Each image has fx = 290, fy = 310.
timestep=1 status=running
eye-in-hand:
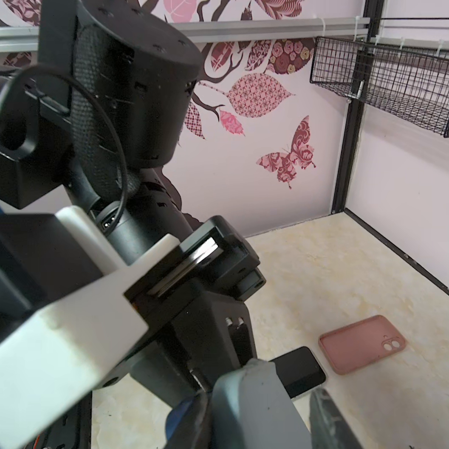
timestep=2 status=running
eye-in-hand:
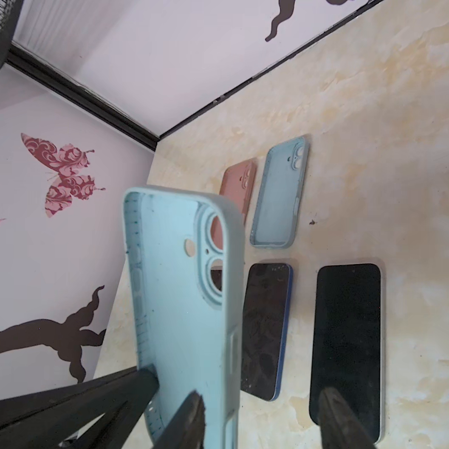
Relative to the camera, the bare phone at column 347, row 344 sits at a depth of 274 mm.
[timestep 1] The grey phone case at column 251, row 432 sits 7 mm from the gripper's fingertips.
